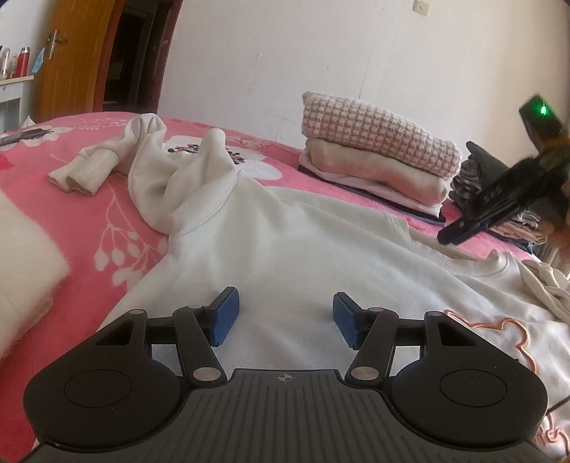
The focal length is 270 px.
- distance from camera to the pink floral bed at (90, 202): 18.3 cm
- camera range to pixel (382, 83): 111.6 cm
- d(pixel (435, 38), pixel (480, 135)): 57.4 cm
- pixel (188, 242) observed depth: 15.7 cm
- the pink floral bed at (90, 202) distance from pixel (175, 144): 27.1 cm
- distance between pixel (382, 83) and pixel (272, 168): 108.6 cm
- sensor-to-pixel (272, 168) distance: 40.8 cm
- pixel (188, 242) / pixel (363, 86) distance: 131.4 cm
